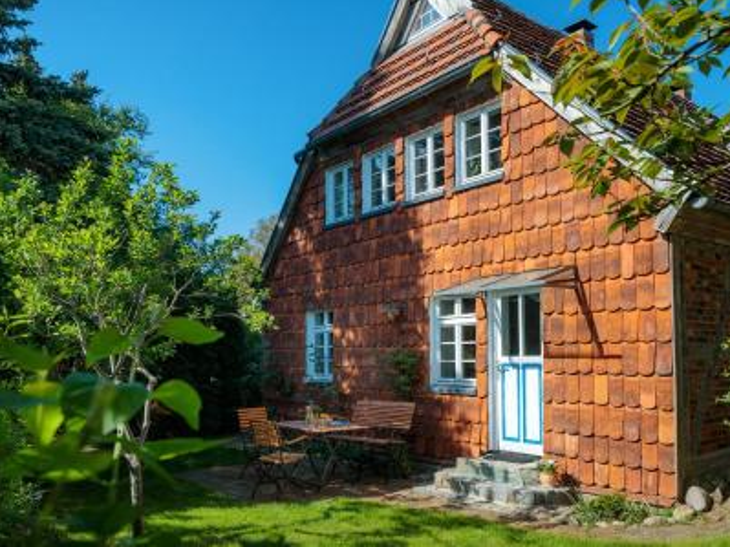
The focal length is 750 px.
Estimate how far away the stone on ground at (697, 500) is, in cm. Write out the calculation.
Edges: (683, 499), (711, 499)
True span ≈ 29.7 cm
Span in the image = 711 - 683 = 28 px
Depth = focal length * true span / span in the image = 750 * 29.7 / 28 = 795.5 cm
